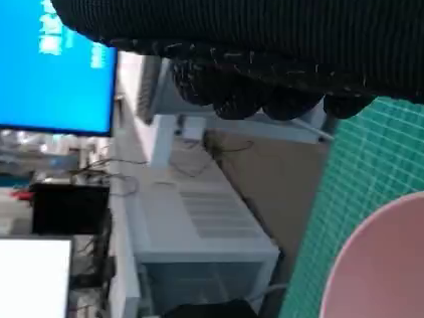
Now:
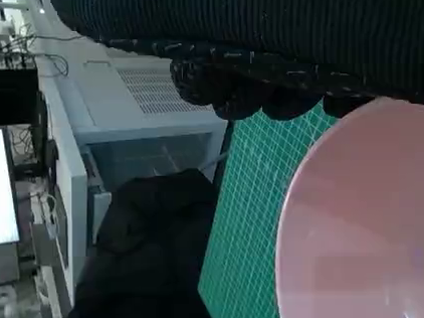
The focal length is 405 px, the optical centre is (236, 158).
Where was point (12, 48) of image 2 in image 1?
[93, 167]
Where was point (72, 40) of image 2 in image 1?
[144, 164]
